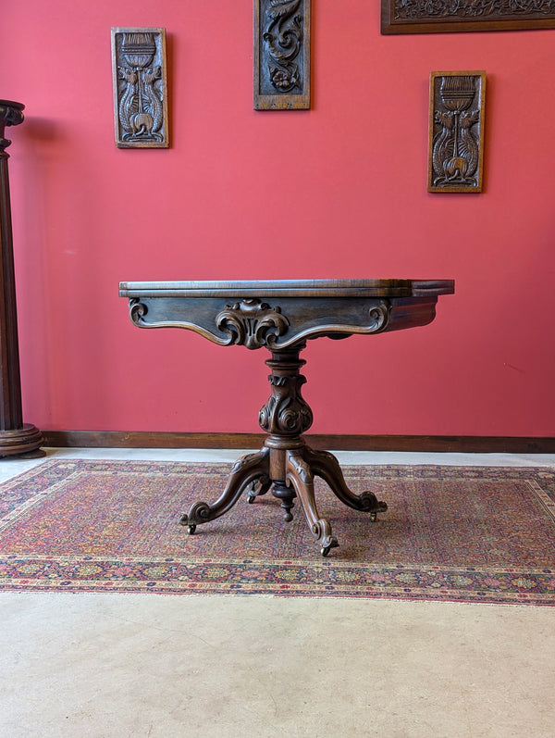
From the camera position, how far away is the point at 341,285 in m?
2.14

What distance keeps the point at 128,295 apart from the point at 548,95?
241 centimetres

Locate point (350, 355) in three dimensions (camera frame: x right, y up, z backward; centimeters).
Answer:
(38, 7, -391)

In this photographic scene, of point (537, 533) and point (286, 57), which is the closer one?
point (537, 533)

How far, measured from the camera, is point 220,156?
386 centimetres

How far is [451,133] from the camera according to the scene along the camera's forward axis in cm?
371

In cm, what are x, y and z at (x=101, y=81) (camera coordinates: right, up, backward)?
(-92, 149, -389)

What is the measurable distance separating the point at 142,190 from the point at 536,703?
123 inches

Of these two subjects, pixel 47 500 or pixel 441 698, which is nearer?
pixel 441 698

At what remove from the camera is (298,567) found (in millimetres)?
2338

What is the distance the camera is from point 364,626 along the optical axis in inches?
76.8

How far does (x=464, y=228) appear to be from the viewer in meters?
3.78

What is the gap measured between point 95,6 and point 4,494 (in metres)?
2.50

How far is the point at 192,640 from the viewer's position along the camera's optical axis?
1.88 m

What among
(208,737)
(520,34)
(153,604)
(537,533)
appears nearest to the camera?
(208,737)

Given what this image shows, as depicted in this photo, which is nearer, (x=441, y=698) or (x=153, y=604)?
(x=441, y=698)

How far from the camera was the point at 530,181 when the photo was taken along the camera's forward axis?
3.73m

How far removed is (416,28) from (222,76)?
3.25 ft

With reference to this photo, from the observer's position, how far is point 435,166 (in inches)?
147

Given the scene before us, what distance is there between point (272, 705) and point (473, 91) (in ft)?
10.1

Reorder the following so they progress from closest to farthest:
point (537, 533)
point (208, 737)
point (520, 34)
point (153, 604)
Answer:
point (208, 737)
point (153, 604)
point (537, 533)
point (520, 34)

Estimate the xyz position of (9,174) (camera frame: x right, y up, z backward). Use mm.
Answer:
(-1424, 1033, -3977)

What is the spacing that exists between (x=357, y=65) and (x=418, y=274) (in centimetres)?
109
